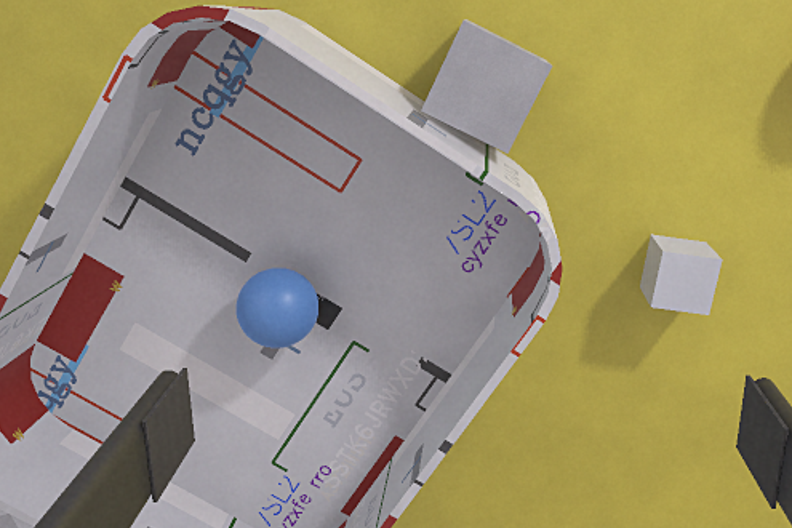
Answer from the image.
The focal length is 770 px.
In the gripper's own coordinates, how far up or down is the block at (487,85) from its approach axis?
Answer: 19 mm up
What's the approach distance from the fingertips to the cube at (680,274)?
Answer: Roughly 246 mm
From the jaws, how far left or right is the cube at (680,274)?
Answer: 100 mm right
how far ahead along the gripper direction is the block at (487,85)
Answer: Roughly 237 mm
What is the separation between the fingertips and the bin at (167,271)?
Answer: Roughly 329 mm
hmm, the ball at (277,308)... left of my hand or right?
Answer: Left
